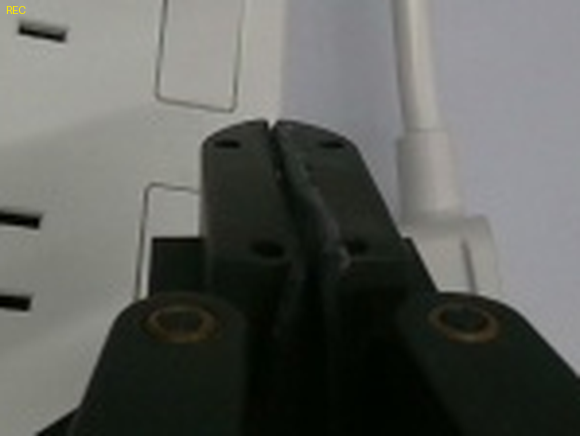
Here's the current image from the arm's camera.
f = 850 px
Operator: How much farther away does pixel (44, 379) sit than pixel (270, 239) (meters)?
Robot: 0.04
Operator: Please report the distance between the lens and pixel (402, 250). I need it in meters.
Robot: 0.08
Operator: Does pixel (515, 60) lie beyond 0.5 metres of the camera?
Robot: No.
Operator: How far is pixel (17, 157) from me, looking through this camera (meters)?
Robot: 0.13
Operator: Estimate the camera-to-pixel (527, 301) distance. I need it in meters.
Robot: 0.19
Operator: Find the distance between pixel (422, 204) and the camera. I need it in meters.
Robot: 0.16
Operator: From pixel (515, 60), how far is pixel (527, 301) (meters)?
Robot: 0.06
